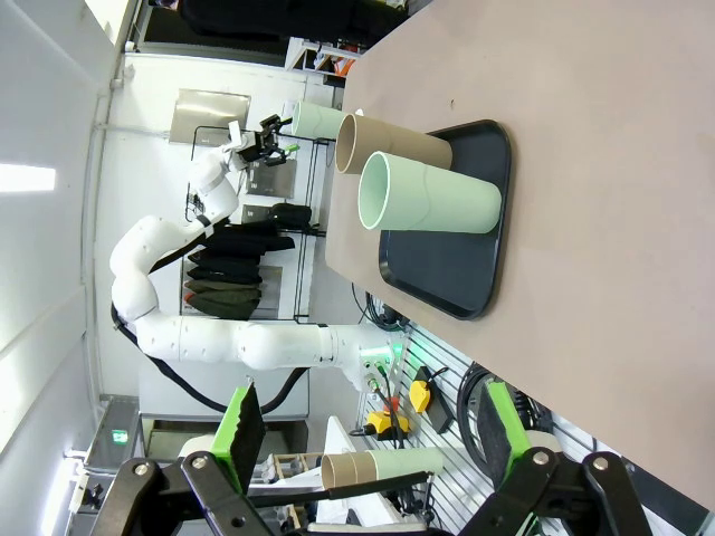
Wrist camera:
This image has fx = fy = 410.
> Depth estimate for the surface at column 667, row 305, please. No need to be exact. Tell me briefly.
It's 0.3 metres away.
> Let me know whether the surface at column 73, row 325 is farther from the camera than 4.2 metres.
No
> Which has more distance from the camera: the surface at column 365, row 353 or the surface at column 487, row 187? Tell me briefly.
The farther one is the surface at column 365, row 353.
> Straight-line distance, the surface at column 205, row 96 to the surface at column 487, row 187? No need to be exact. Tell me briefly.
Best guess: 4.1 metres.
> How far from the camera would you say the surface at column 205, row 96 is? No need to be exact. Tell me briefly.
Looks like 3.7 metres.
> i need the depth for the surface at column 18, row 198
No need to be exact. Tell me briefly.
That's 1.9 metres.
